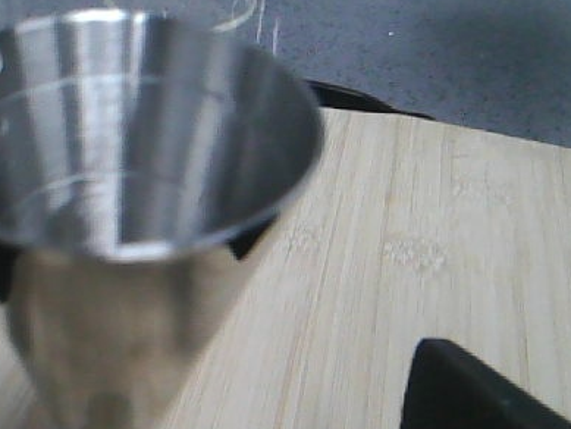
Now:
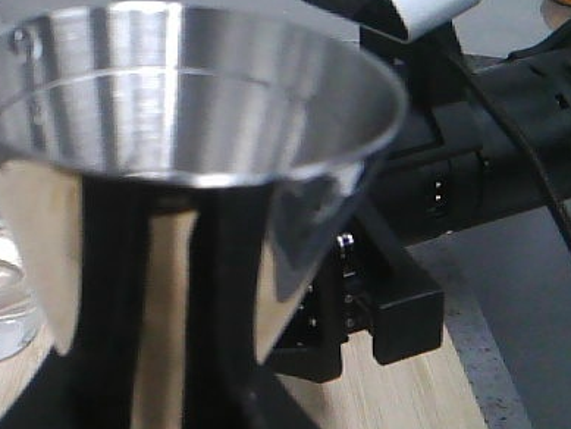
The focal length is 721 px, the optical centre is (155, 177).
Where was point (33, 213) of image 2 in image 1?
moved
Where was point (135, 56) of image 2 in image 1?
moved
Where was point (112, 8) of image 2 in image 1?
moved
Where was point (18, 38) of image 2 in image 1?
moved
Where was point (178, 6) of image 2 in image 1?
moved
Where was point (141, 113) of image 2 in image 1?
moved
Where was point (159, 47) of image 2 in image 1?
moved
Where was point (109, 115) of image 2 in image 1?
moved
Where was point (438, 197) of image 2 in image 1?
out of view
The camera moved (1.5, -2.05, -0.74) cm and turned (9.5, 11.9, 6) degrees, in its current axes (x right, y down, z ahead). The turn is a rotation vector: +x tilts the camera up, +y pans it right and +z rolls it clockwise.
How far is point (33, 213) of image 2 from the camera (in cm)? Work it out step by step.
In image 1: it moved, so can't triangulate
Depth ≈ 6.6 cm
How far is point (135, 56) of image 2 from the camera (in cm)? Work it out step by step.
In image 1: it moved, so can't triangulate
Depth ≈ 10.0 cm
